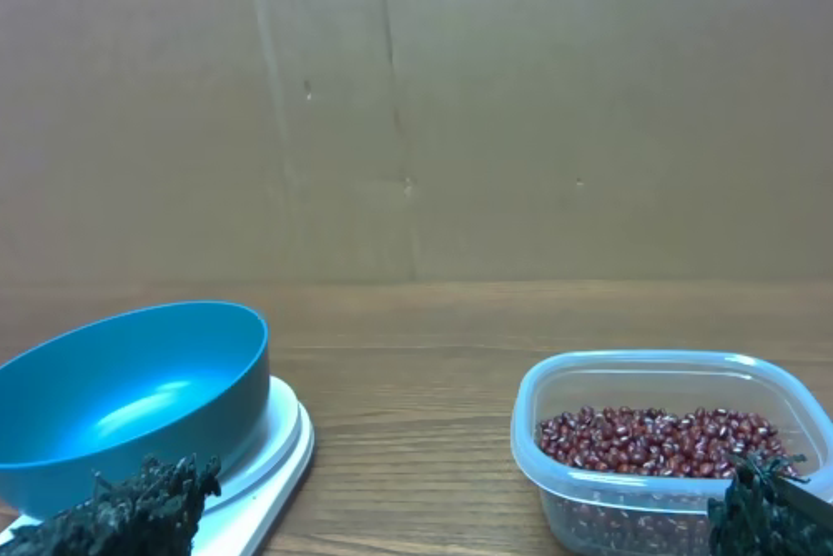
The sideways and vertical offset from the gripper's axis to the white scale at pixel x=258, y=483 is 0.127 m left and 0.168 m down.
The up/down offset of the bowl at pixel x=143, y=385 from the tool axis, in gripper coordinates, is 0.146 m down.
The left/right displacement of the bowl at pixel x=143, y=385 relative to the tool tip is 0.232 m left.
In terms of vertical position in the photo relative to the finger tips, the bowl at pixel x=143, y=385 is further up.
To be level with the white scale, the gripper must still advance 0.177 m.
